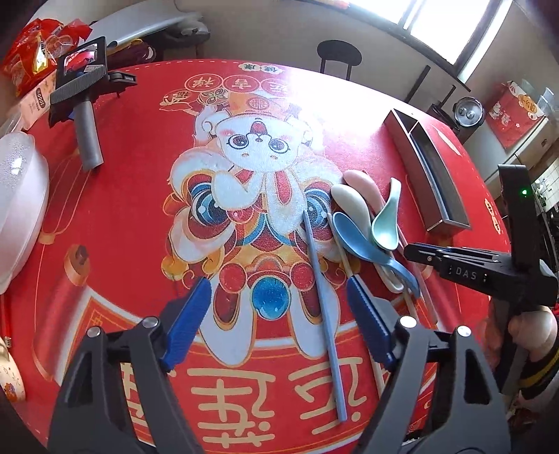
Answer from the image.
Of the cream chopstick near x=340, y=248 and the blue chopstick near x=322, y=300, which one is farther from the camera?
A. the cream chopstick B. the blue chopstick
A. the cream chopstick
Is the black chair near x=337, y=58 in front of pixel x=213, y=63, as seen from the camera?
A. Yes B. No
B. No
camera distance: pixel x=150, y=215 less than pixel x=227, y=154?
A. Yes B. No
A. Yes
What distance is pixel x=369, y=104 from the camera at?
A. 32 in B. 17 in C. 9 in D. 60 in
B. 17 in
